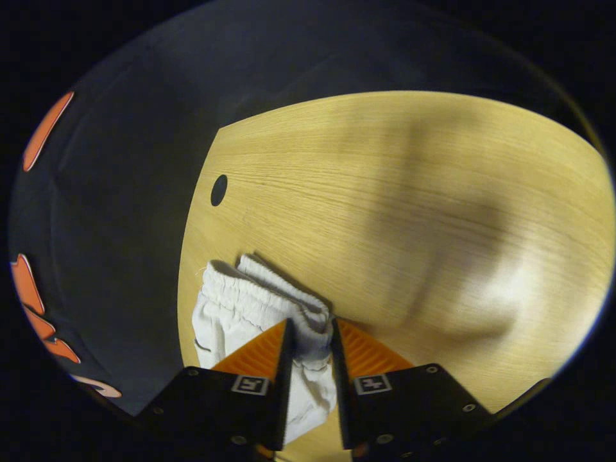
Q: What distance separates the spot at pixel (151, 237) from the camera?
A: Approximately 388 mm
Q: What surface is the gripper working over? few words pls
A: a light wood-grain tabletop
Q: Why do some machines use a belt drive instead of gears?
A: Belts run quietly, absorb shock and can link shafts that are far apart.
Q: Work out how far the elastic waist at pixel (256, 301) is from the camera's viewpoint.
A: Approximately 161 mm
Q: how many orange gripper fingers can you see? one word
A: Two
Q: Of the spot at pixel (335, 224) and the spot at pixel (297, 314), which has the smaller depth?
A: The spot at pixel (297, 314)
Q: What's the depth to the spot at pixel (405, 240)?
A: Approximately 127 mm
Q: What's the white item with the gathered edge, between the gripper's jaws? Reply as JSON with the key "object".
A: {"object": "piece of cloth"}
